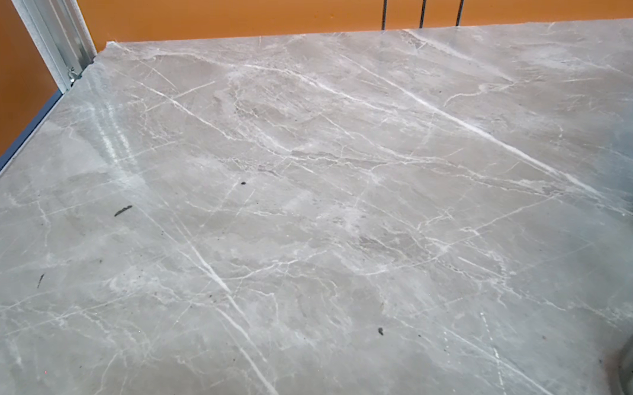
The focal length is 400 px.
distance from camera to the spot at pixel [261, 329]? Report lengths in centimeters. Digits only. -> 18.5
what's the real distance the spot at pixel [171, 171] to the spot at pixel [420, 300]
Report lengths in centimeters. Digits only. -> 18.0
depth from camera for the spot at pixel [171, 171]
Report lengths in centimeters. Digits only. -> 26.9
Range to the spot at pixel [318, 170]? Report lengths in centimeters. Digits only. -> 26.3
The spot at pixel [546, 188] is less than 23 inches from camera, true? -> yes
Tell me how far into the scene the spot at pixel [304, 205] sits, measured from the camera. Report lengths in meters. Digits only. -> 0.242
